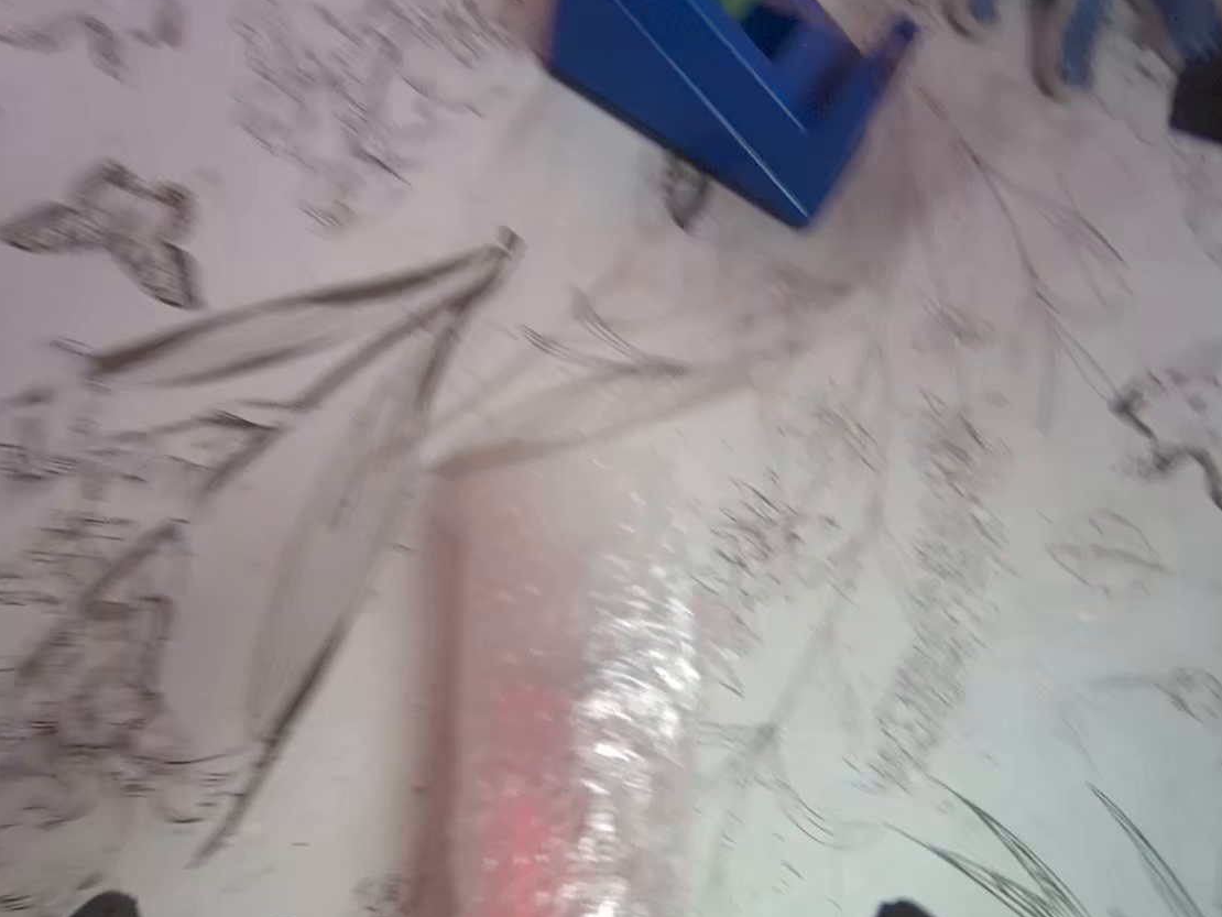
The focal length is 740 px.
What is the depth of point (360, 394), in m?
0.32
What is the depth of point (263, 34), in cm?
36.4
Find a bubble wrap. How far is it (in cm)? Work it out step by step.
Pixel: (604, 577)
Opposite edges: (449, 825), (686, 831)
Span in the image = sqrt((686 - 449)^2 + (831 - 825)^2) = 237 px
Real span ≈ 8.8 cm
Depth = focal length * real span / span in the image = 740 * 8.8 / 237 = 27.5 cm
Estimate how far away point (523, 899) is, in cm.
26.7
